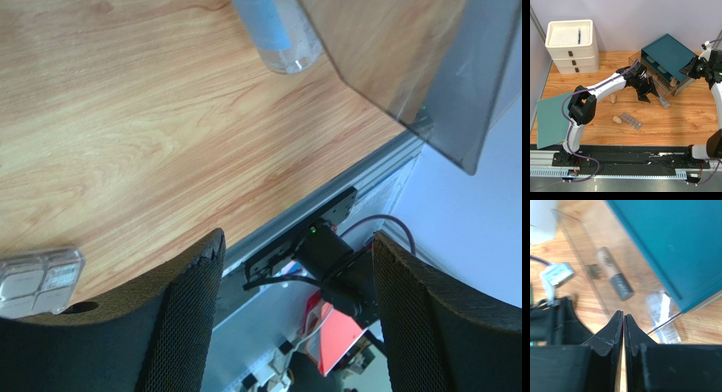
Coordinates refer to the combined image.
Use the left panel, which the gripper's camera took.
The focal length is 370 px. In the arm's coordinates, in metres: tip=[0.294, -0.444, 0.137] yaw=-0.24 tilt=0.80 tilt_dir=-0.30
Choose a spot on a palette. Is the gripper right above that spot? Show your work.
Palette: pixel (6, 280)
Going straight down, the gripper lands at: (139, 98)
Gap right in the picture ~ -0.107 m
Gap up in the picture ~ -0.058 m
Picture right, in the arm's axes = (cos(yaw), sin(yaw)) = (cos(-0.24), sin(-0.24)) = (0.971, -0.238)
Picture up, in the arm's axes = (-sin(yaw), cos(yaw)) = (0.238, 0.971)
Move = gap right * picture right + gap up * picture up = -0.107 * (0.971, -0.238) + (-0.058) * (0.238, 0.971) = (-0.118, -0.031) m
Goal = tip + move = (0.294, -0.444) + (-0.118, -0.031) = (0.176, -0.475) m
Distance to move = sqrt((-0.118)**2 + (-0.031)**2) = 0.122 m
Lined up (within 0.02 m)? 0.122 >= 0.02, so no
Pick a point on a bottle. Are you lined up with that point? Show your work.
Bottle: pixel (272, 23)
Going straight down, the gripper lands at: (139, 98)
Gap right in the picture ~ 0.065 m
Gap up in the picture ~ 0.032 m
Picture right, in the arm's axes = (cos(yaw), sin(yaw)) = (cos(-0.24), sin(-0.24)) = (0.971, -0.238)
Picture up, in the arm's axes = (-sin(yaw), cos(yaw)) = (0.238, 0.971)
Move = gap right * picture right + gap up * picture up = 0.065 * (0.971, -0.238) + 0.032 * (0.238, 0.971) = (0.071, 0.016) m
Goal = tip + move = (0.294, -0.444) + (0.071, 0.016) = (0.365, -0.428) m
Distance to move = sqrt(0.071**2 + 0.016**2) = 0.073 m
Lined up (within 0.02 m)? 0.073 >= 0.02, so no
